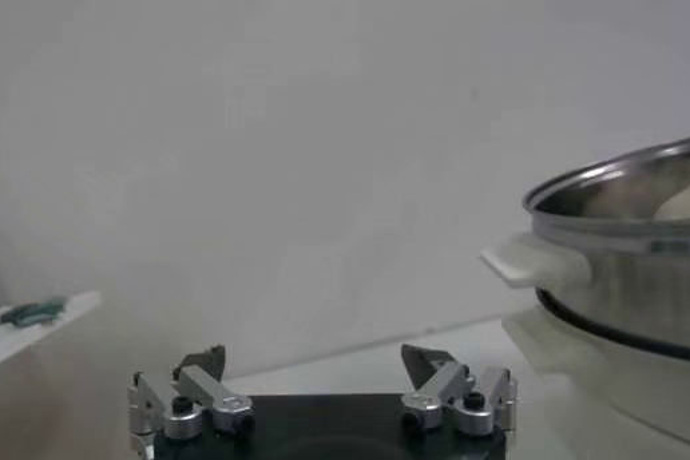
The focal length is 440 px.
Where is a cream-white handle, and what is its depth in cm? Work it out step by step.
Position in the image: (532, 264)
Edges: (481, 259), (588, 263)
Size in pixels = √((588 − 481)² + (263 − 259)²) = 107 px
Physical size ≈ 7.1 cm
Distance = focal length × physical size ÷ size in pixels = 440 × 7.1 ÷ 107 = 29.2 cm
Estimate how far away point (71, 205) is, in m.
0.694
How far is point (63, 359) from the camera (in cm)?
75.0
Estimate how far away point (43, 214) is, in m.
0.703
